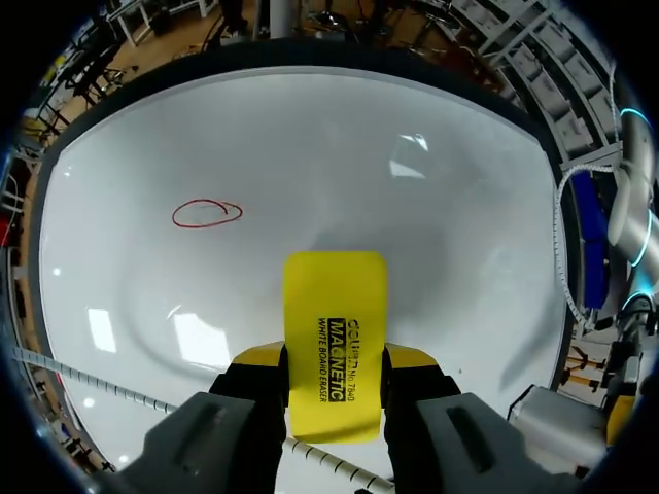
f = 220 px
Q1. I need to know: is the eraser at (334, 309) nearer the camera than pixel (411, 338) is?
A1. Yes

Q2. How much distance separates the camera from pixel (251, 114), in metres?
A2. 0.146 metres

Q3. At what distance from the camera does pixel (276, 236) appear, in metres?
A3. 0.143 metres

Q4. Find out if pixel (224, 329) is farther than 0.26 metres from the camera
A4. No

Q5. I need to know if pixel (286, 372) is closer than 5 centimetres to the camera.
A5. No

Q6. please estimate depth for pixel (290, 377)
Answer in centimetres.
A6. 9.0 centimetres

